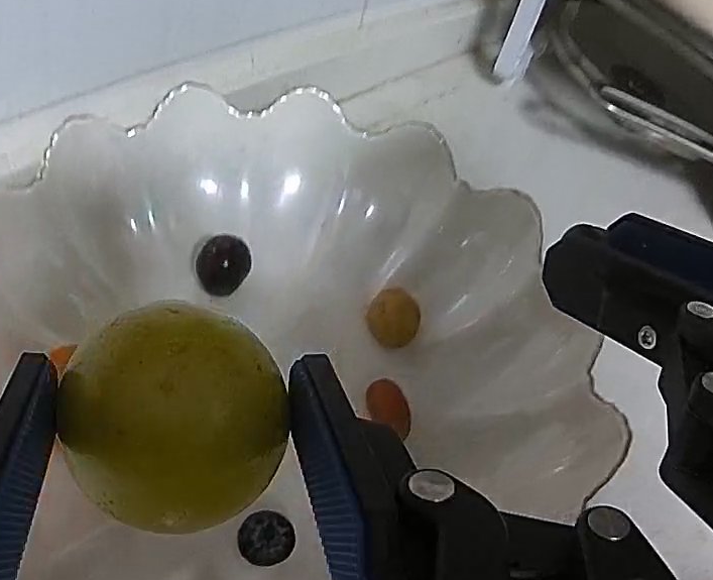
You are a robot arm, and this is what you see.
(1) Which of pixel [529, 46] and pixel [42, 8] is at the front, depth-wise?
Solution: Pixel [42, 8].
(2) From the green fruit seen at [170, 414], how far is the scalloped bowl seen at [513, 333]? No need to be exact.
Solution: 9 inches.
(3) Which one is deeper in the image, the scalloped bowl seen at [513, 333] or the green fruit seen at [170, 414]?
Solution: The scalloped bowl.
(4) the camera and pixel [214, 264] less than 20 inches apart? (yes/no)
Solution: Yes.
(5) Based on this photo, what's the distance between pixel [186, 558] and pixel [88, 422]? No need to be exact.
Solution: 6 inches.
